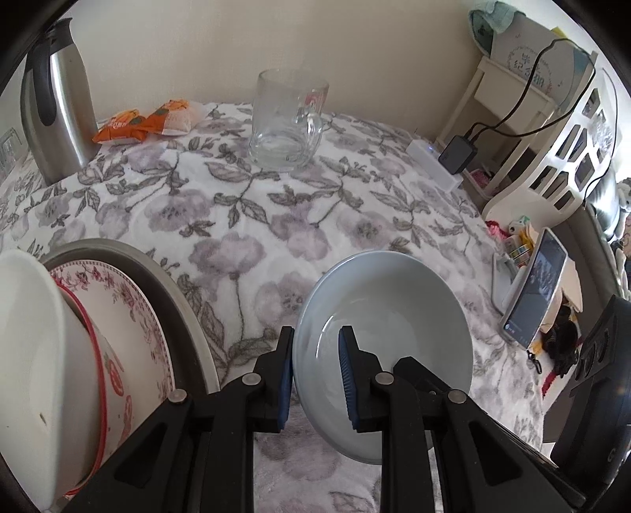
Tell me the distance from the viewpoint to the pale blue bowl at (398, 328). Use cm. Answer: 15.1
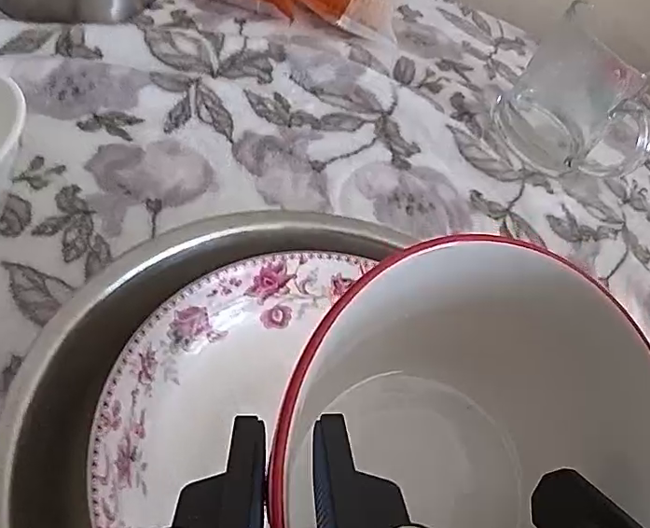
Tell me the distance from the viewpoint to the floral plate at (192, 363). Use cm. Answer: 20.5
